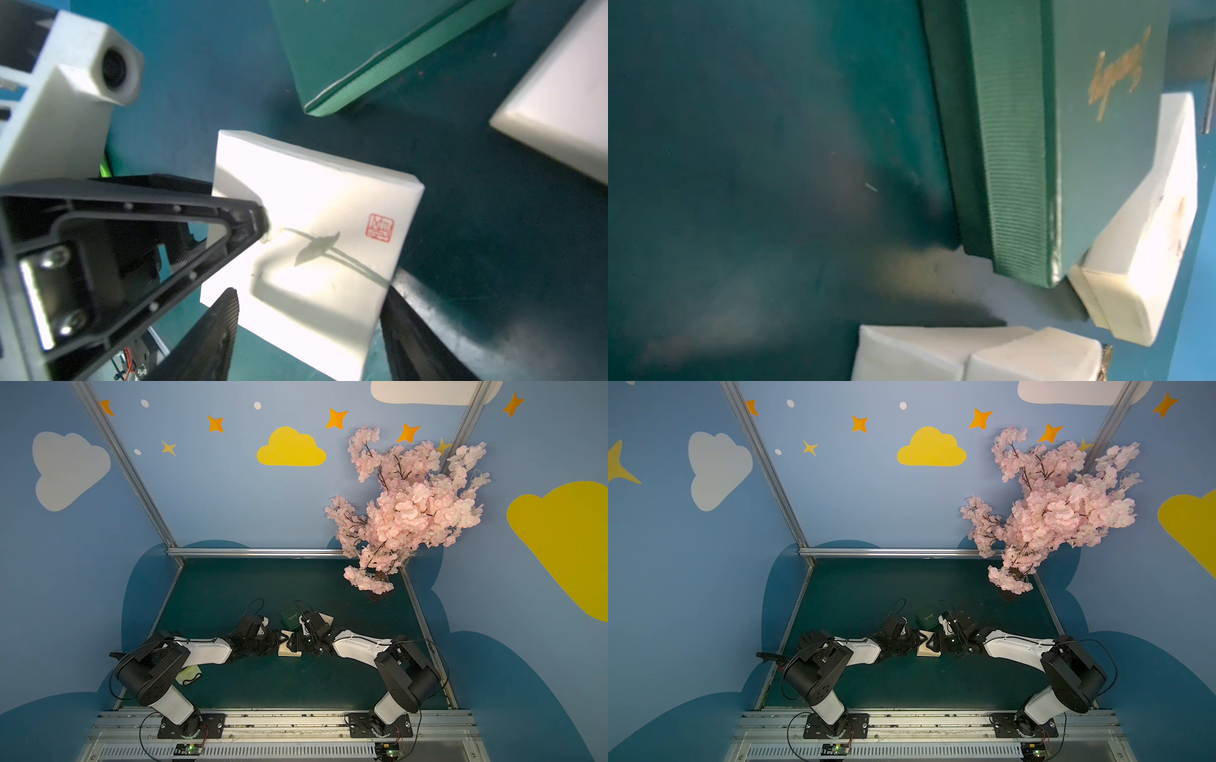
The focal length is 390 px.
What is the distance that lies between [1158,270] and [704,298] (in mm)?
179

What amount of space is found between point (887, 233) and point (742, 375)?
42 millimetres

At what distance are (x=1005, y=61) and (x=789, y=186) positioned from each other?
4.8 centimetres

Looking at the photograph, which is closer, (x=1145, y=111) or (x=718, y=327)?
(x=718, y=327)

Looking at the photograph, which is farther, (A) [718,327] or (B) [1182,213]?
(B) [1182,213]

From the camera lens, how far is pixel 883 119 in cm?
9.1

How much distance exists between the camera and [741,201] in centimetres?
7.1

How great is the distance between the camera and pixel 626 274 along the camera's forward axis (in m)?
0.060

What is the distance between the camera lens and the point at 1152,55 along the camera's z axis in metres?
0.117

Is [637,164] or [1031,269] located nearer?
[637,164]

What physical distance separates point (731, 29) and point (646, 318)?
0.045m

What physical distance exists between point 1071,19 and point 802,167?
0.059m

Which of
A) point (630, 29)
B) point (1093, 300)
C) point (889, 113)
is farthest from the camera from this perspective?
point (1093, 300)

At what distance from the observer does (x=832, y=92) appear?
0.082m

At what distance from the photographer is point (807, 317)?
0.081 m

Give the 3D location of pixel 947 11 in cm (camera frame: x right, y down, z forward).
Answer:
(0.8, -3.5, 8.9)

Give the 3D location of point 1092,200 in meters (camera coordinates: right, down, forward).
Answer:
(0.048, 0.003, 0.099)

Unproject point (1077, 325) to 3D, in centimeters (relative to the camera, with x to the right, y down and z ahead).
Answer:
(9.0, 6.9, 19.4)

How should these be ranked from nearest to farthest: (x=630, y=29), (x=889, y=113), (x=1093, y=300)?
1. (x=630, y=29)
2. (x=889, y=113)
3. (x=1093, y=300)

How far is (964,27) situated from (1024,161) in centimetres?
2.9

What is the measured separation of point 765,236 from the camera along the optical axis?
74mm

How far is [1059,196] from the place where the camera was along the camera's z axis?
8.5cm

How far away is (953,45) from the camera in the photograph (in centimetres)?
9.1
